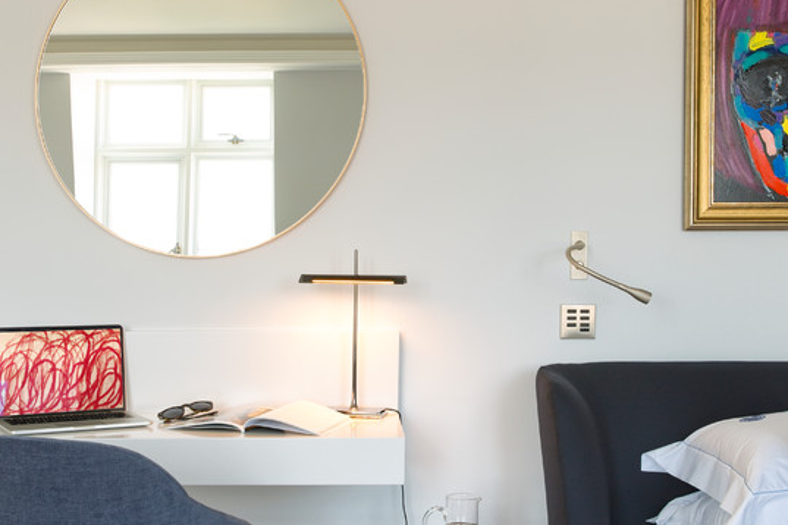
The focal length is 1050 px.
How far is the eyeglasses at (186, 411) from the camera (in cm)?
262.1
